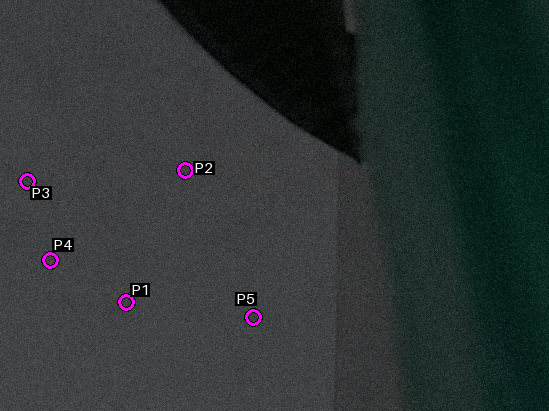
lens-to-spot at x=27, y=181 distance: 11.9 inches
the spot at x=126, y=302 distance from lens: 13.6 inches
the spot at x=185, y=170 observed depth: 11.8 inches
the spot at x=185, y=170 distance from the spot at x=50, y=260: 2.7 inches
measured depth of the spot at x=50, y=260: 12.9 inches
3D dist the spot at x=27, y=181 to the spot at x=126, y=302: 2.7 inches
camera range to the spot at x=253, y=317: 14.0 inches
